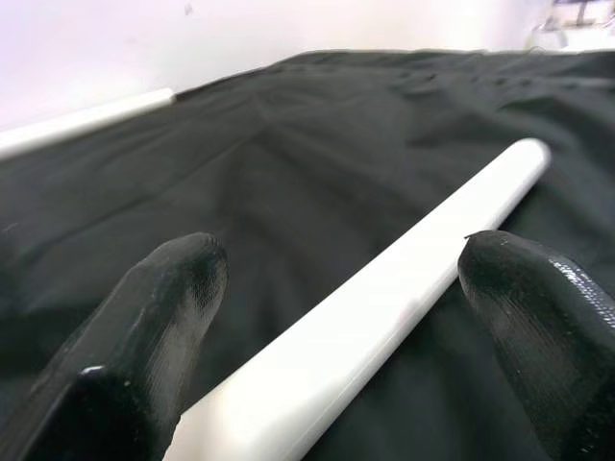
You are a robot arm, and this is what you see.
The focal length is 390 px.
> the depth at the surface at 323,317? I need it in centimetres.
About 13.0 centimetres.
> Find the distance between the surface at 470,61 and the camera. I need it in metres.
About 0.497 metres.
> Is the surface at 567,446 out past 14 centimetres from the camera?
No.
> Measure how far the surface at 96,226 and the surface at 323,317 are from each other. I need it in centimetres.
About 19.6 centimetres.
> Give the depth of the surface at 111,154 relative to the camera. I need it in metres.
About 0.387 metres.
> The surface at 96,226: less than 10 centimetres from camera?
No.
